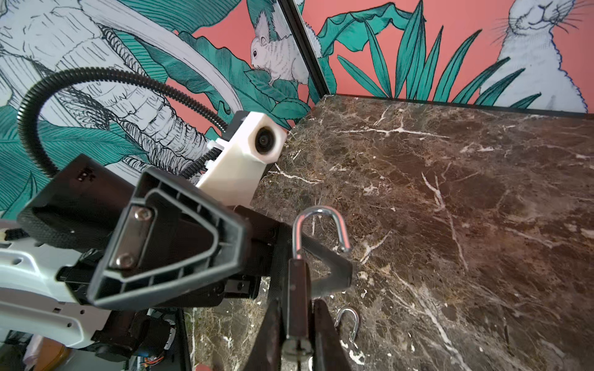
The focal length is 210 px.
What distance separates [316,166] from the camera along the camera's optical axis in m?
0.54

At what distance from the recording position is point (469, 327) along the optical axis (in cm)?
23.9

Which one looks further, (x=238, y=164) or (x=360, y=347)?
(x=360, y=347)

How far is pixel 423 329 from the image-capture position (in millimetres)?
257

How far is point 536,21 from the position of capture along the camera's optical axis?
1.002 ft

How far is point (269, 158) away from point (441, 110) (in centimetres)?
44.6

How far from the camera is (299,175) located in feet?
1.82

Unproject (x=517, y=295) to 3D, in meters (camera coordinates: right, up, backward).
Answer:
(0.252, -0.109, -0.235)

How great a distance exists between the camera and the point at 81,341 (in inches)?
12.25

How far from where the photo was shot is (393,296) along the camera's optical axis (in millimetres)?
292

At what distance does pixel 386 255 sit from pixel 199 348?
1.265 feet

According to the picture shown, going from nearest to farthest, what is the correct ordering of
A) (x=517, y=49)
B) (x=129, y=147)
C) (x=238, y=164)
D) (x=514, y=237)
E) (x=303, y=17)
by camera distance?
(x=238, y=164) < (x=514, y=237) < (x=517, y=49) < (x=129, y=147) < (x=303, y=17)

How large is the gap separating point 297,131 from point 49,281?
2.020ft

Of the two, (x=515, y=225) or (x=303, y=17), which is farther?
(x=303, y=17)

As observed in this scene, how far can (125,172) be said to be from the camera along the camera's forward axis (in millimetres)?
560

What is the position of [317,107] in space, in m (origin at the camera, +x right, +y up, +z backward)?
(0.080, 0.276, -0.724)

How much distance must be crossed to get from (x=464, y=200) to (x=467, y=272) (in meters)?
0.11
